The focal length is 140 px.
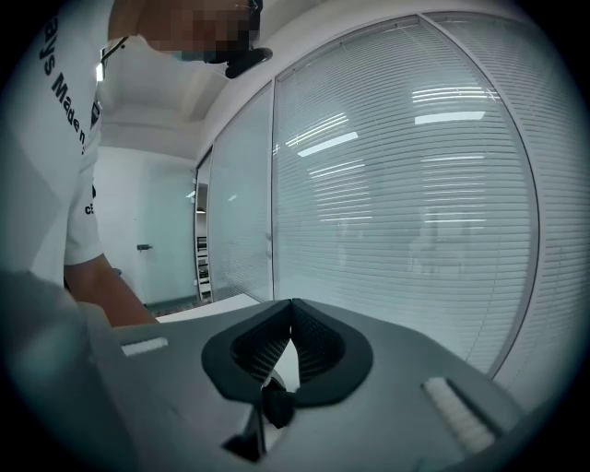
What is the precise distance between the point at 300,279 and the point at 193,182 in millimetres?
3123

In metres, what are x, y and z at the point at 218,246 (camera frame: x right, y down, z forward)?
(-0.873, 0.143, 1.478)

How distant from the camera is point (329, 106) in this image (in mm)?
586

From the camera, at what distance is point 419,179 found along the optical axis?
38.0cm

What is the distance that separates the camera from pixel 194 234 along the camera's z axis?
2.564 meters

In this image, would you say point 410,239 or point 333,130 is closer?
point 410,239

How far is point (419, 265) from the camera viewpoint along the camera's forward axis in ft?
1.273

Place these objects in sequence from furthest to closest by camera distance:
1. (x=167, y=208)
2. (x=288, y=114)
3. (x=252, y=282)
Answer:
(x=167, y=208) > (x=252, y=282) > (x=288, y=114)

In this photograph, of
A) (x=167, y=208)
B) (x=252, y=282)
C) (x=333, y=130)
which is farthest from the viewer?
(x=167, y=208)

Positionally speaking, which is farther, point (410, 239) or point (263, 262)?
point (263, 262)

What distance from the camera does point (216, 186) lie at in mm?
1549

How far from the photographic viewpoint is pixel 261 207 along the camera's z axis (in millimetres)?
944

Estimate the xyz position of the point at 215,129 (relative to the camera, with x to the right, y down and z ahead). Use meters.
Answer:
(-1.300, -1.708, 1.768)

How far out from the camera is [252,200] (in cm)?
101.9

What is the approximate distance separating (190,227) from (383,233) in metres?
3.241

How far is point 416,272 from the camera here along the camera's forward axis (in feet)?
1.296

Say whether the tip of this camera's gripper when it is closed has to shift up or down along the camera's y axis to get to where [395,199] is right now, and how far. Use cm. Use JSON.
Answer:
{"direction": "up", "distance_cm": 18.1}

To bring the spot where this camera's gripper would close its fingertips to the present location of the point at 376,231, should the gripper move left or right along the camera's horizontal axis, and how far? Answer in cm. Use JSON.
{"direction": "right", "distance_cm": 32.2}

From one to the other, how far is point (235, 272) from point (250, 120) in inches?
58.06

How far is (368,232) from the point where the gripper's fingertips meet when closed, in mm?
506

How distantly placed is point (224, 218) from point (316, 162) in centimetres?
112.0

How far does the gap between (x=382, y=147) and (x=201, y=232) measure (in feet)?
10.525

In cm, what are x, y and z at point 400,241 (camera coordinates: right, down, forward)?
(38.4, 2.5, 43.6)

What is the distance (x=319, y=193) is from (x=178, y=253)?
306.3 centimetres

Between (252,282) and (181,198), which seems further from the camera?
(181,198)

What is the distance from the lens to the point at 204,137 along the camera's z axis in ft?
7.215

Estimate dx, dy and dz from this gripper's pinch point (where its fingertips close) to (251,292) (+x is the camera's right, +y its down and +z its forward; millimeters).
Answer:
(-351, 426, 955)
